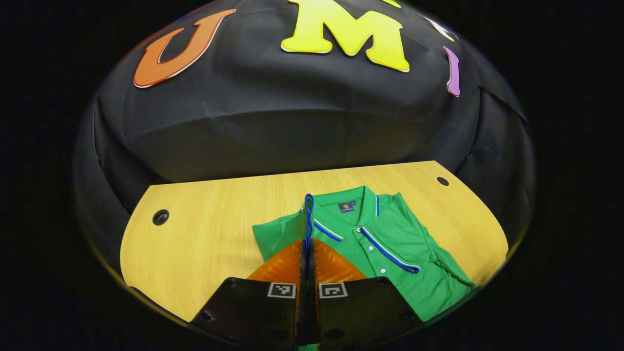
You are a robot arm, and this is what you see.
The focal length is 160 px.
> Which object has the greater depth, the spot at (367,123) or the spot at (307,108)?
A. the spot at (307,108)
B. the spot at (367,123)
B
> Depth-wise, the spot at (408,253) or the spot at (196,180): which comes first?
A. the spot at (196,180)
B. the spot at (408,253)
B
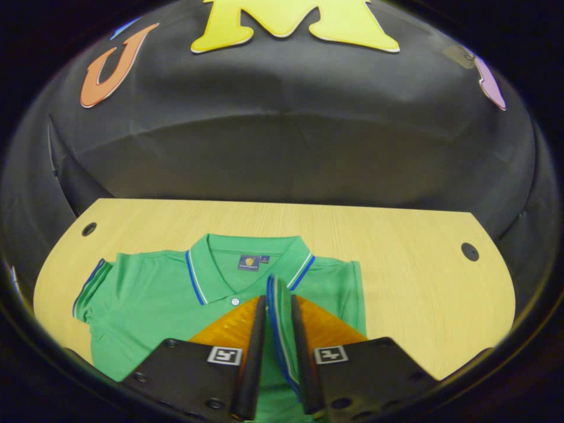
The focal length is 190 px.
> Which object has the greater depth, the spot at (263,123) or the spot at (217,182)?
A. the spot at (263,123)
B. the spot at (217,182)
B
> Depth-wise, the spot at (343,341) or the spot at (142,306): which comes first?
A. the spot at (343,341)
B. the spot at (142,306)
A
